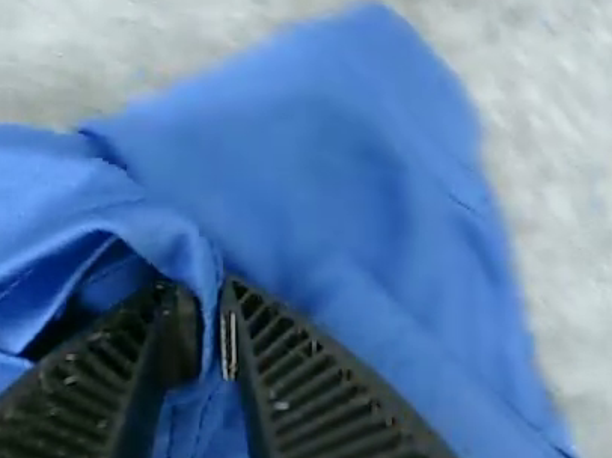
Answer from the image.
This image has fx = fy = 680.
deeper of the spot at column 272, row 392 and the spot at column 238, row 157: spot at column 238, row 157
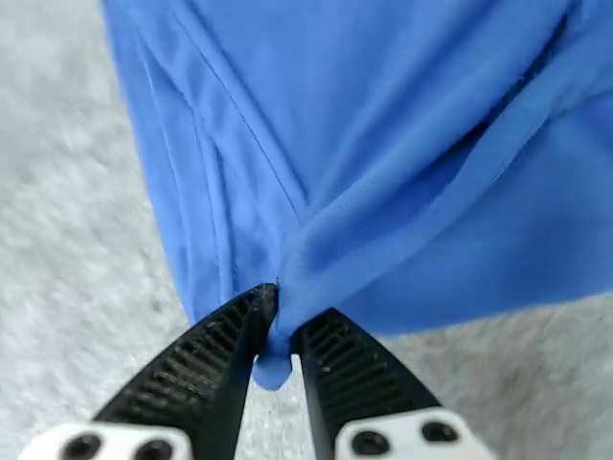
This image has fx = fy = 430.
deeper of the spot at column 43, row 178 and the spot at column 547, row 384: spot at column 547, row 384
